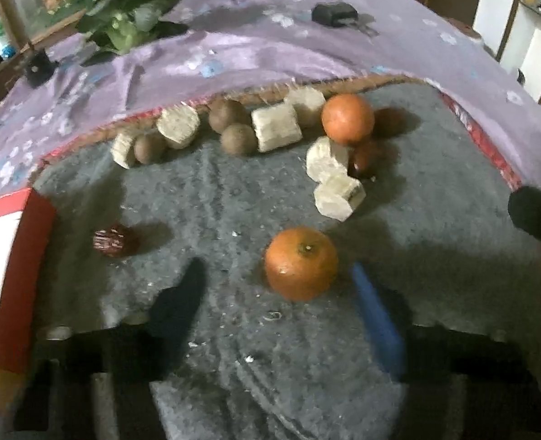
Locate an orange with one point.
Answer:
[301, 263]

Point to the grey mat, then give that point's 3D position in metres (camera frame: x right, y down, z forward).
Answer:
[237,355], at (-0.016, 0.063, 0.120)

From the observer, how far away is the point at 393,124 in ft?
0.56

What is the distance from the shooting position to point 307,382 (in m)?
0.11

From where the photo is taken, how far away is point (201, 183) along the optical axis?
6.79 inches

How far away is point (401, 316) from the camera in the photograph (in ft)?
0.27

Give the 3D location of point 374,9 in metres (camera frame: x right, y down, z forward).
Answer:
(0.163, -0.328, 0.326)

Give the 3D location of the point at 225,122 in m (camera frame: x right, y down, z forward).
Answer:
(-0.030, -0.063, 0.173)

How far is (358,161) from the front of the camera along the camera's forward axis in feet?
0.51

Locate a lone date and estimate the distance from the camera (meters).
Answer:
(114, 242), 0.141 meters

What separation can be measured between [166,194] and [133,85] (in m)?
0.17

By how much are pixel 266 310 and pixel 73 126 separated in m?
0.27

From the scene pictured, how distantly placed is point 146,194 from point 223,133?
64mm

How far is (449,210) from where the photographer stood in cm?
14.6

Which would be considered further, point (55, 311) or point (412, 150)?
point (412, 150)

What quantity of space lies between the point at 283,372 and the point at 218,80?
0.23m

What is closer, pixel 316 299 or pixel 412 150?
pixel 316 299

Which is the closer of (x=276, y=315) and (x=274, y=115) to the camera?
(x=276, y=315)

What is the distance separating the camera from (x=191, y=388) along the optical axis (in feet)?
0.36

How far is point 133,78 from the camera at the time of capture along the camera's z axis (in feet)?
0.85
